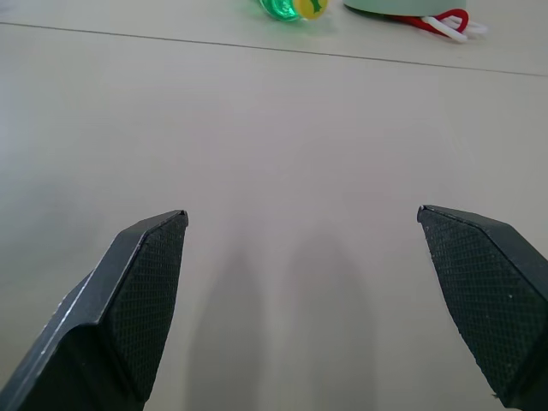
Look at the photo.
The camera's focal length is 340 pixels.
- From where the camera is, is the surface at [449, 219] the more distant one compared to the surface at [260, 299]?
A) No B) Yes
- A) No
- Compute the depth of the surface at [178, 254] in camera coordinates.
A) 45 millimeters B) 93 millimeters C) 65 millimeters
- B) 93 millimeters
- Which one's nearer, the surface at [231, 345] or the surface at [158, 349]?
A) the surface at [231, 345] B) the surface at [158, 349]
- B) the surface at [158, 349]
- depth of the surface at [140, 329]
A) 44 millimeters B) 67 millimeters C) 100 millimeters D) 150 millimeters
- B) 67 millimeters
